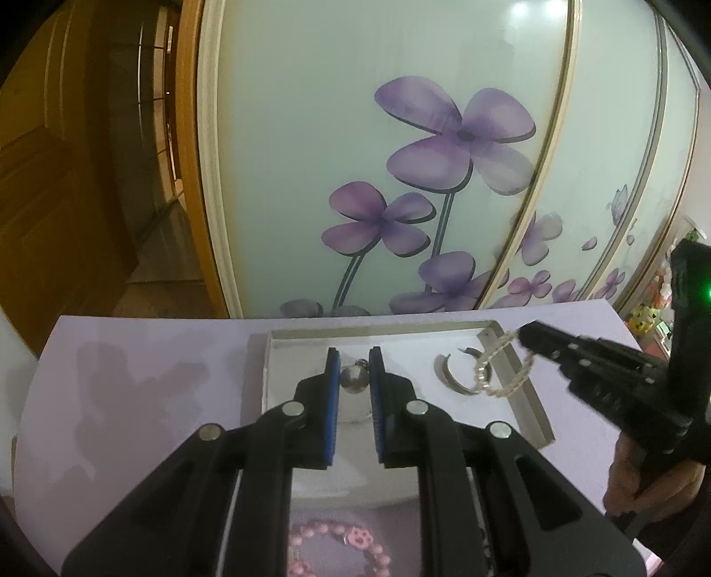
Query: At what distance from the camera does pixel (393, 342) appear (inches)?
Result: Roughly 12.7in from the viewpoint.
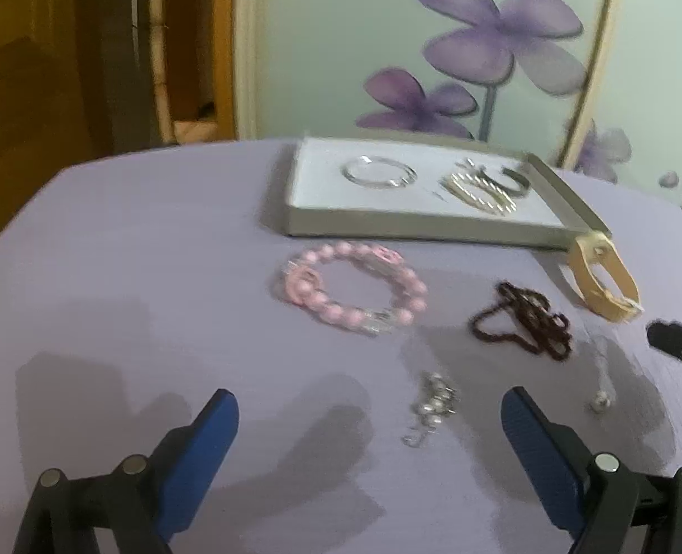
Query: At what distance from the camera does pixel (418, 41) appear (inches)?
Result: Roughly 23.2in from the viewpoint.
